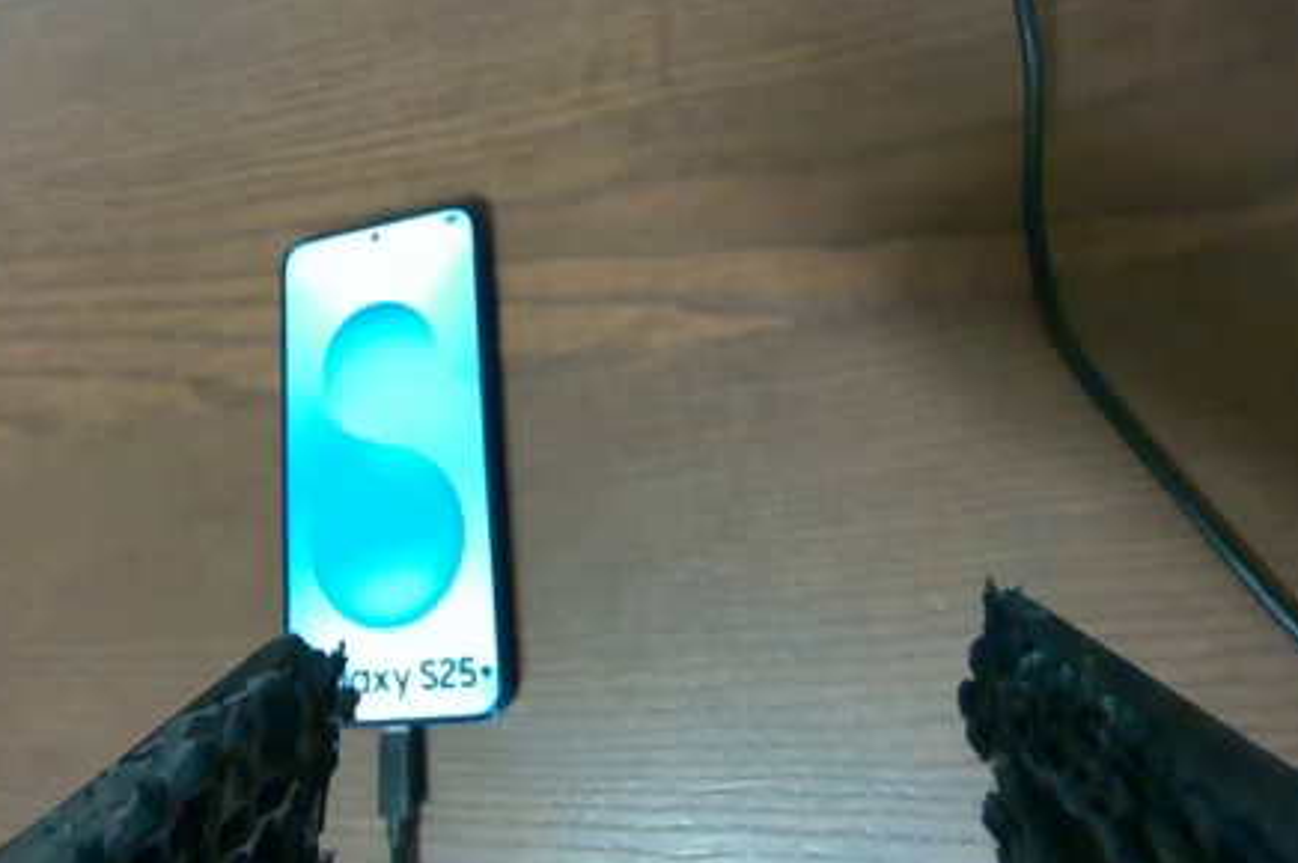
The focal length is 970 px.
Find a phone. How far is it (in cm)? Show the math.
Location: (394, 379)
Endpoints: (377, 223), (406, 722)
Size in pixels = sqrt((406 - 377)**2 + (722 - 223)**2) = 500 px
Actual size ~ 15.7 cm
Depth = focal length * actual size / size in pixels = 970 * 15.7 / 500 = 30.5 cm
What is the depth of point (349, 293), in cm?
31.9
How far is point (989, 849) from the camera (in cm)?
8.2
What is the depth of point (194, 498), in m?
0.332
